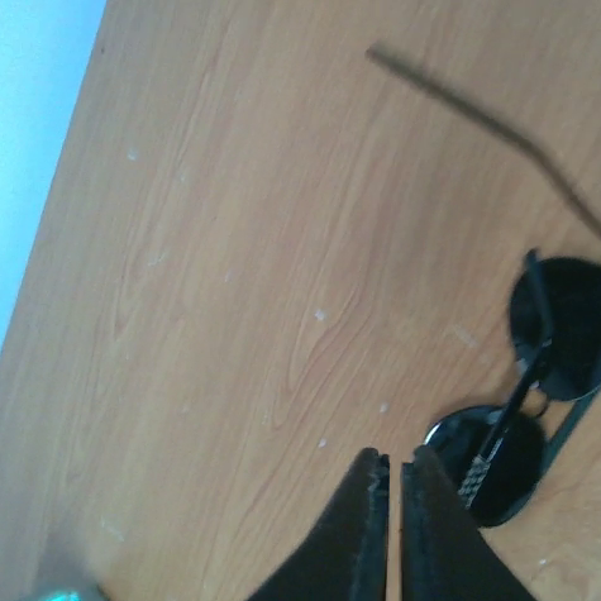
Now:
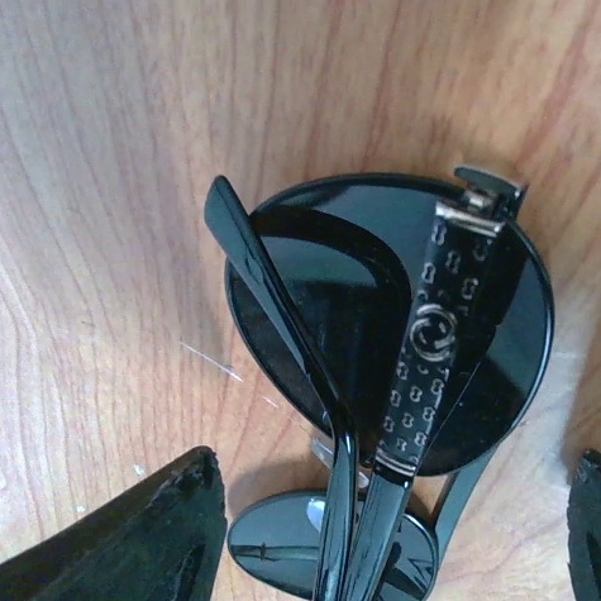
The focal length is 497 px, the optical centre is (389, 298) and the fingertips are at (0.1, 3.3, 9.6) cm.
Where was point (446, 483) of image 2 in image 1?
[567, 414]
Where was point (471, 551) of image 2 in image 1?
[565, 467]
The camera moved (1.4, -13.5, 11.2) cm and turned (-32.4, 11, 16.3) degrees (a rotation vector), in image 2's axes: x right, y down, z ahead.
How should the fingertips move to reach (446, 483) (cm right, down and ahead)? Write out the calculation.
In image 1: (567, 414)
Lens distortion: small
Corrected for the turn = (567, 414) rotated by (32.4, -11, -16.3) degrees = (455, 86)
Disparity in y = 86 - 483 = -397 px
Pixels from centre = 86 - 298 = -212 px
Depth = (focal length * move down - pixels from centre * move ahead) / disparity = (497 * (-13.5) - (-212) * 11.2) / (-397) = (-6709.5 - (-2374.4)) / (-397) = -4335.1 / (-397) = 10.9 cm
Right of the camera = (x - centre x) * depth / focal length = (446 - 389) * 10.9 / 497 = 1.3 cm
Down from the camera = (y - centre y) * depth / focal length = (483 - 298) * 10.9 / 497 = 4.1 cm
Offset = (right, down, depth) - fingertips = (1.3, 4.1, 10.9) - (0.1, 3.3, 9.6) = (1.2, 0.8, 1.3) cm
Between the fingers? maybe
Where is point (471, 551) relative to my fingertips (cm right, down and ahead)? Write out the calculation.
In image 1: (565, 467)
Lens distortion: small
Corrected for the turn = (565, 467) rotated by (32.4, -11, -16.3) degrees = (460, 139)
Disparity in y = 139 - 551 = -412 px
Pixels from centre = 139 - 298 = -159 px
Depth = (focal length * move down - pixels from centre * move ahead) / disparity = (497 * (-13.5) - (-159) * 11.2) / (-412) = (-6709.5 - (-1780.8)) / (-412) = -4928.7 / (-412) = 12.0 cm
Right of the camera = (x - centre x) * depth / focal length = (471 - 389) * 12.0 / 497 = 2.0 cm
Down from the camera = (y - centre y) * depth / focal length = (551 - 298) * 12.0 / 497 = 6.1 cm
Offset = (right, down, depth) - fingertips = (2.0, 6.1, 12.0) - (0.1, 3.3, 9.6) = (1.9, 2.8, 2.4) cm
Between the fingers? no
